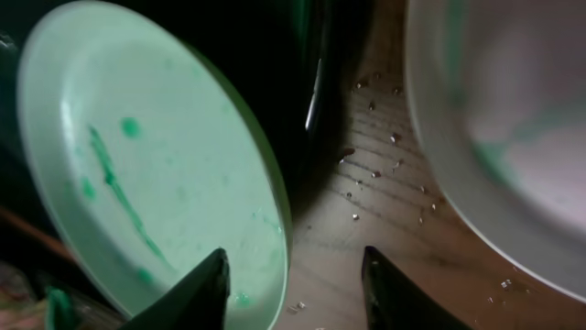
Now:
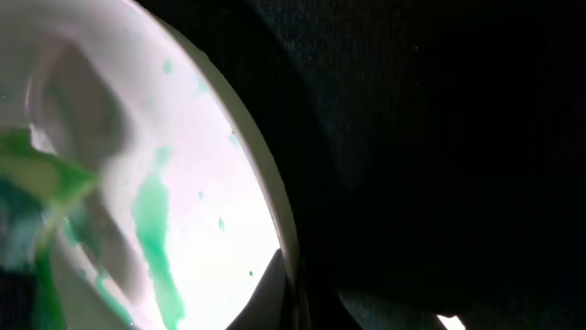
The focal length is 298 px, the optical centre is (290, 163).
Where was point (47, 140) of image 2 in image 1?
out of view
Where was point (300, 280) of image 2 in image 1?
on the gripper
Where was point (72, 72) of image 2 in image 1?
out of view
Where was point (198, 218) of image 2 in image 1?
out of view
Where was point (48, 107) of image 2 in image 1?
out of view
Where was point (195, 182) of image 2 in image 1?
out of view
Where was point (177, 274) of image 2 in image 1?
out of view
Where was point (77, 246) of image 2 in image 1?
out of view
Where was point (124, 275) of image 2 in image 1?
out of view
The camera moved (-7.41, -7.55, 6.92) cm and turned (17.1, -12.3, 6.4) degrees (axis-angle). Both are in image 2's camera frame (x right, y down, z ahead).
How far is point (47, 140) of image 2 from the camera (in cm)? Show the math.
Match in image 1: out of view, so can't triangulate
Estimated depth ≈ 13.9 cm
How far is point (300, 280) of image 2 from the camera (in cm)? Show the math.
Match in image 1: it moves with the camera, so can't triangulate
Estimated depth ≈ 7.5 cm
